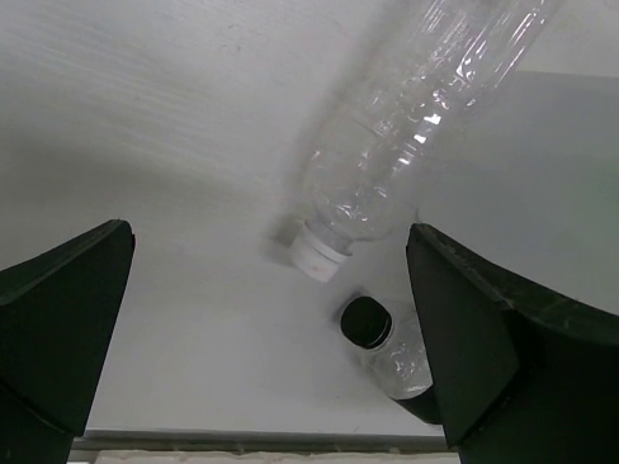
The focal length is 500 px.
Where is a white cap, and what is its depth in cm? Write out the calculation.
Location: (317, 260)
Endpoints: (294, 241), (335, 271)
Apparent span = √((335 − 294)² + (271 − 241)²) = 51 px
Physical span ≈ 2.8 cm
Distance from the camera = focal length × physical span ÷ apparent span = 500 × 2.8 ÷ 51 = 27.5 cm
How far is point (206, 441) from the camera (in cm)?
35.6
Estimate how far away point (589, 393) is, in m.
0.060
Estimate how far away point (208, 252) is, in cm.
29.8
